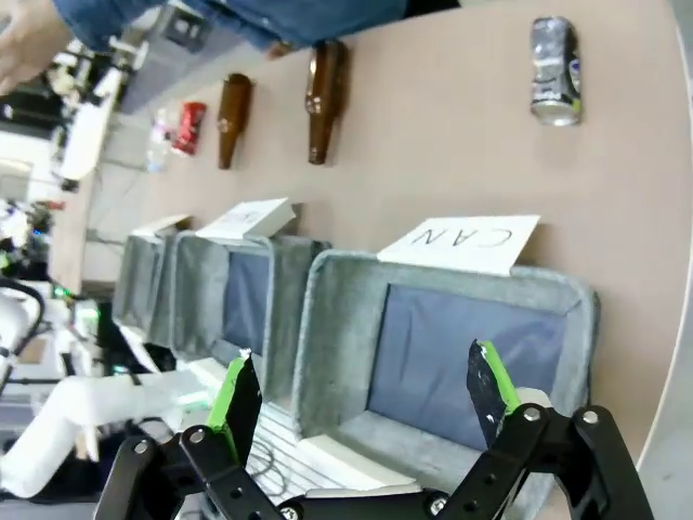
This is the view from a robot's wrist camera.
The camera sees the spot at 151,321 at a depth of 628 mm.
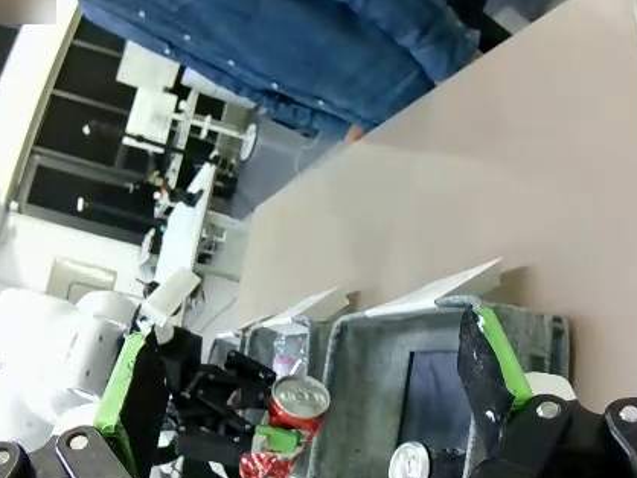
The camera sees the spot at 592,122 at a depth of 477 mm.
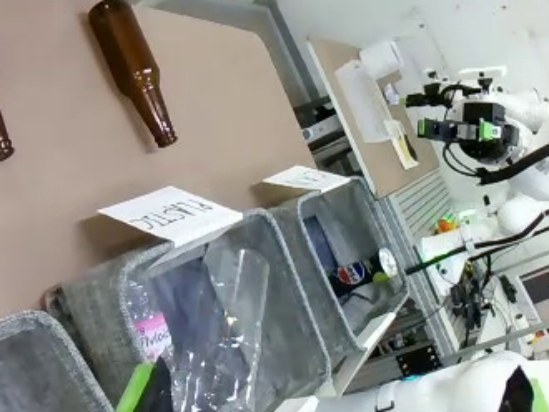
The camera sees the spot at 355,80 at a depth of 2298 mm.
